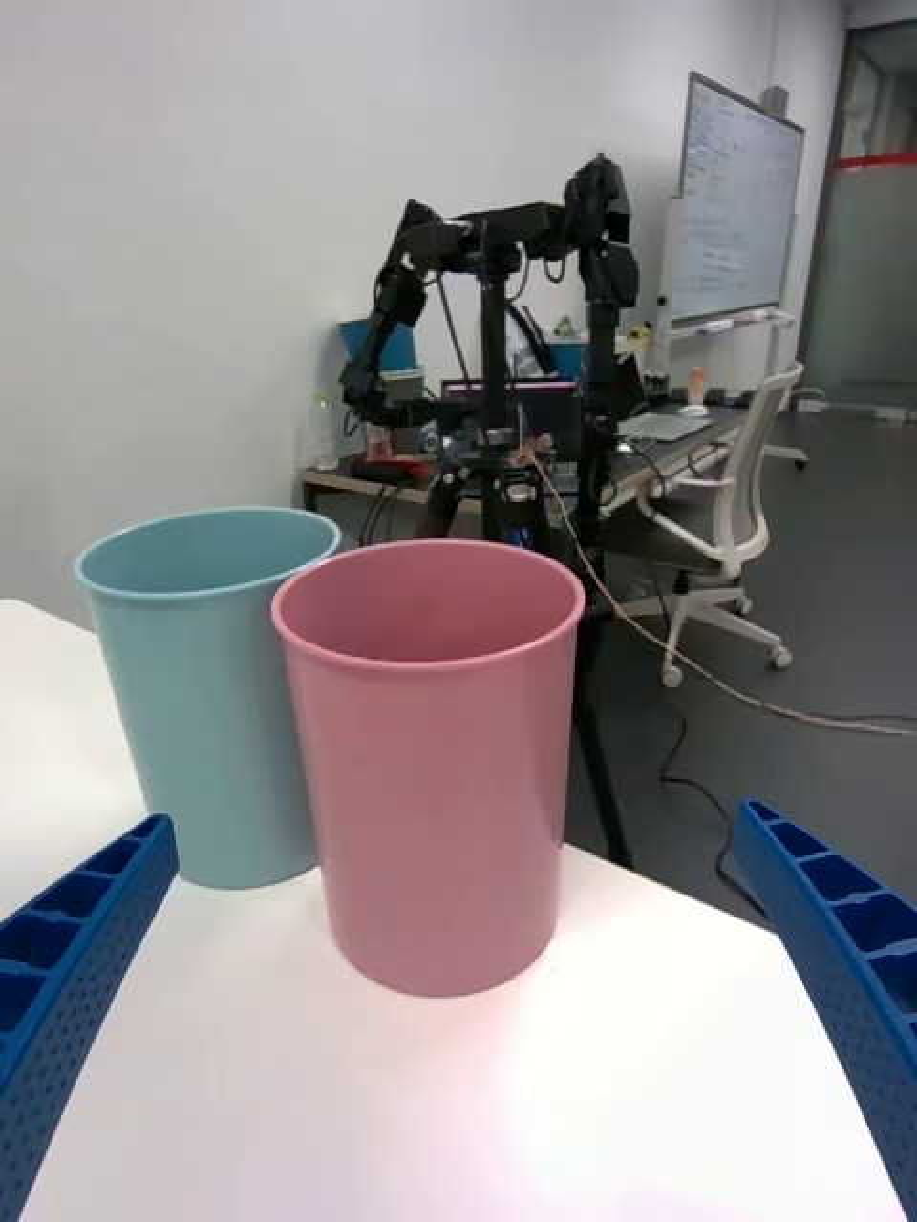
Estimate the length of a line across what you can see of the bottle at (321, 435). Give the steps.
Physical size ≈ 20.9 cm
Edges: (321, 392), (321, 470)
Apparent size = 470 - 392 = 78 px
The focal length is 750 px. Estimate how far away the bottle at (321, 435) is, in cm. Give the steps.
Depth = focal length × physical size / apparent size = 750 × 20.9 / 78 = 201.0 cm
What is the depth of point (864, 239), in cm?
551.1
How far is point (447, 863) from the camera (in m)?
0.383
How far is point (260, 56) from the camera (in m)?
1.627
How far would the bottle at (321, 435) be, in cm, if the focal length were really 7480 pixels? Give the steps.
Depth = focal length × physical size / apparent size = 7480 × 20.9 / 78 = 2004.3 cm
